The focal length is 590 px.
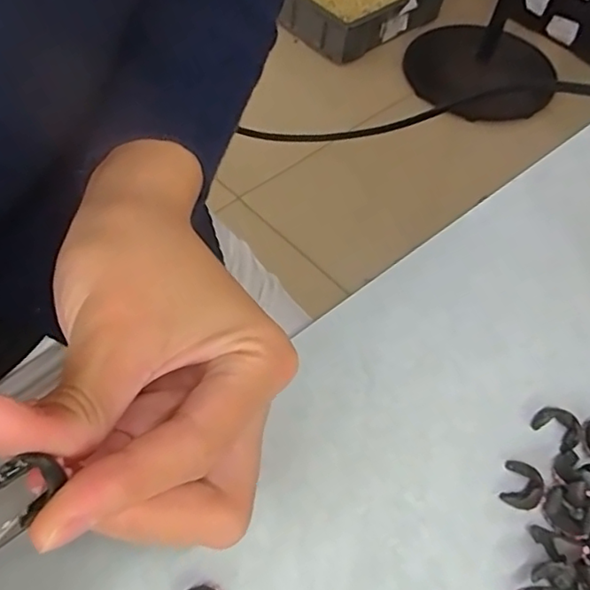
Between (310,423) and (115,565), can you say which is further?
(310,423)

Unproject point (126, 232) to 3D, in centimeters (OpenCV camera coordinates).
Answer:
(-5.2, -1.9, 17.9)

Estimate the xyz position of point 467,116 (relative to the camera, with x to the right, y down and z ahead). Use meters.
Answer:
(0.440, -0.460, 1.583)

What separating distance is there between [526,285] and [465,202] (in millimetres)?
1376

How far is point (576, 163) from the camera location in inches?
12.12

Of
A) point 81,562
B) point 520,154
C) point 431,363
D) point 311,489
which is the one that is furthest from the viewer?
point 520,154

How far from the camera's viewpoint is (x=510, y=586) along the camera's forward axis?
0.19 metres

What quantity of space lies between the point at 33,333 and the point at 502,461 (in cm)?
22.5

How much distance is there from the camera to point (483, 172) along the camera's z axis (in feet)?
5.14

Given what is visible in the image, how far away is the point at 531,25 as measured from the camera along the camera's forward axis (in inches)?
67.13

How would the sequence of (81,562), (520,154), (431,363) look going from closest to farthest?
(81,562), (431,363), (520,154)

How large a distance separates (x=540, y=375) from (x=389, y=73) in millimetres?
1519

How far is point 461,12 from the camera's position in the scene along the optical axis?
2014 millimetres

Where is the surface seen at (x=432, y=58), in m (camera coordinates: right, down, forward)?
(0.357, -0.620, 1.606)

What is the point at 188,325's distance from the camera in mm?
167

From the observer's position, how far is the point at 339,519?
20.1cm

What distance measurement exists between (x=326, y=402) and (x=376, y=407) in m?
0.02

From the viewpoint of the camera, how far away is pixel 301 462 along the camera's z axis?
210 mm

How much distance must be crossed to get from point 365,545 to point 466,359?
0.08 meters

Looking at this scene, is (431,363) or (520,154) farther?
(520,154)

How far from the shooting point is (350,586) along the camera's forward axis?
0.19 meters

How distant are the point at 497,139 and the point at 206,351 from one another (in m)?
1.54

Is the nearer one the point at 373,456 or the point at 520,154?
the point at 373,456
